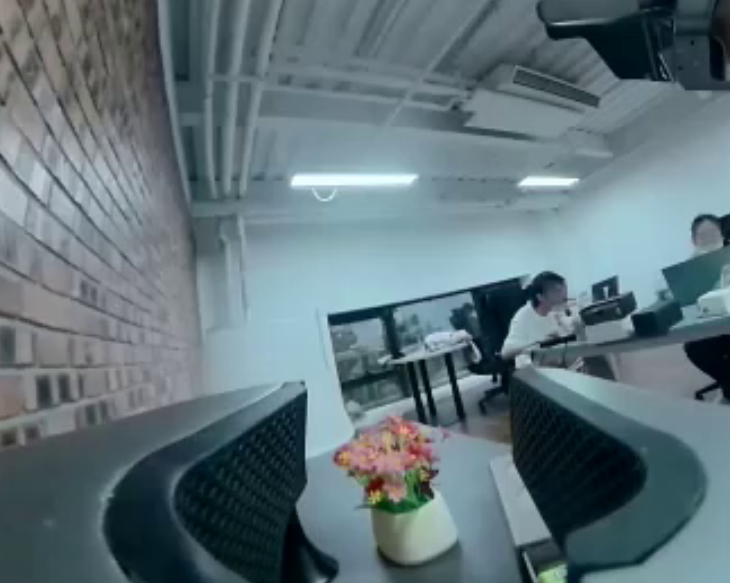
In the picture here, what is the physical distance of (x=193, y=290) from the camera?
10.326 feet

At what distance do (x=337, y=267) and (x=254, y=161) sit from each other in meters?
1.542

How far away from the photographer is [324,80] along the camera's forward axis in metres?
2.198

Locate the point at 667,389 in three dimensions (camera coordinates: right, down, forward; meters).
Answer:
(2.284, 0.911, 2.131)

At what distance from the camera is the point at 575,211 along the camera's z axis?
4.477 metres

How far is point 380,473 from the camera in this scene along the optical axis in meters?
0.418

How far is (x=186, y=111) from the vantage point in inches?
81.75

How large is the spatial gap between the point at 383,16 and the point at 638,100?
3425mm

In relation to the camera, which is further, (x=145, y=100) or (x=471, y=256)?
(x=471, y=256)

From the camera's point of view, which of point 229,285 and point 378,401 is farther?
point 378,401

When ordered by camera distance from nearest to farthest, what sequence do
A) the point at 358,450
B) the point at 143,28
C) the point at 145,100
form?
the point at 358,450
the point at 143,28
the point at 145,100

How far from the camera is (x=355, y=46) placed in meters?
1.995

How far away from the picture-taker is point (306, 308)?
3897 millimetres

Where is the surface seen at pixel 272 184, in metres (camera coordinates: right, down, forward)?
(-1.026, -1.128, 3.538)

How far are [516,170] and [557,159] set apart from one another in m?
0.591

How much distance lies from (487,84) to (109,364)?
9.484 ft

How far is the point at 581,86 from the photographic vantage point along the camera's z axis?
8.578 feet

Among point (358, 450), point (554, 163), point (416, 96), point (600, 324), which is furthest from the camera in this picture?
point (554, 163)

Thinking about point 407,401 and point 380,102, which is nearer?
point 380,102

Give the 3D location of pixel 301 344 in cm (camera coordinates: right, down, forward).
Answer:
(-8.4, 7.2, 46.6)

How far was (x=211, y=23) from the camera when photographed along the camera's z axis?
1224 mm

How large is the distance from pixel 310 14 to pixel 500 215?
3.927 m

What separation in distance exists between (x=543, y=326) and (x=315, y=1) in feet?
8.239
